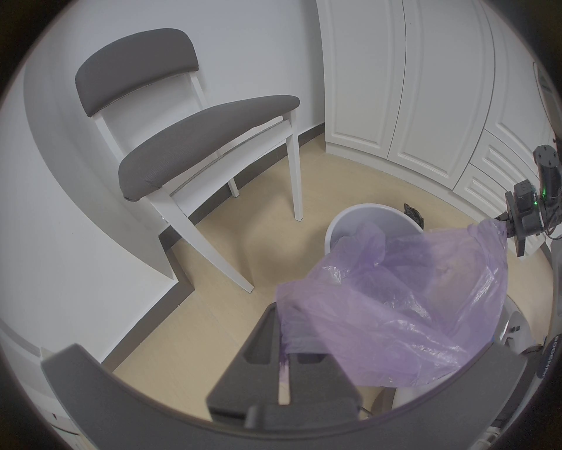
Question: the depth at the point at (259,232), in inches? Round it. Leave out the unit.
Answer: 24

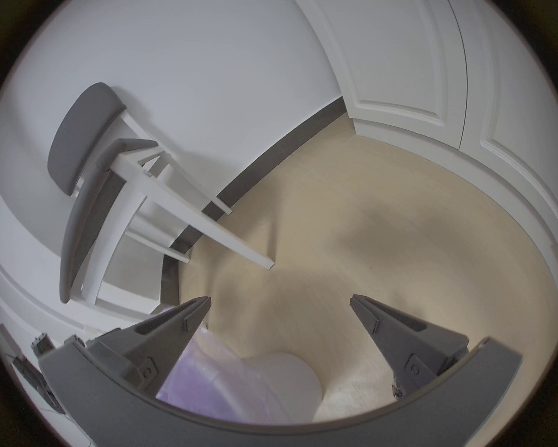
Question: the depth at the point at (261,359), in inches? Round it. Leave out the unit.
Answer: 12

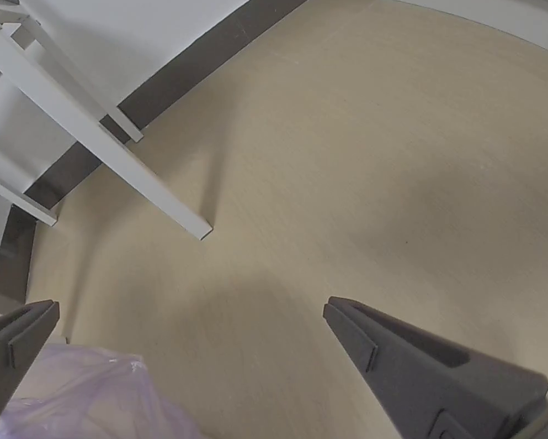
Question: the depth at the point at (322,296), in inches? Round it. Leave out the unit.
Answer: 13

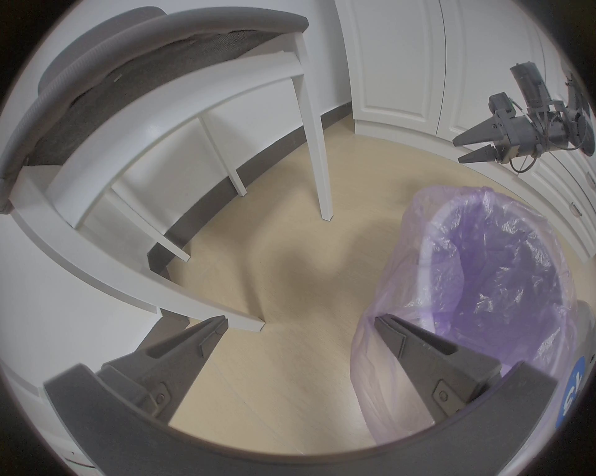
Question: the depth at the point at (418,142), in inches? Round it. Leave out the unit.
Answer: 21

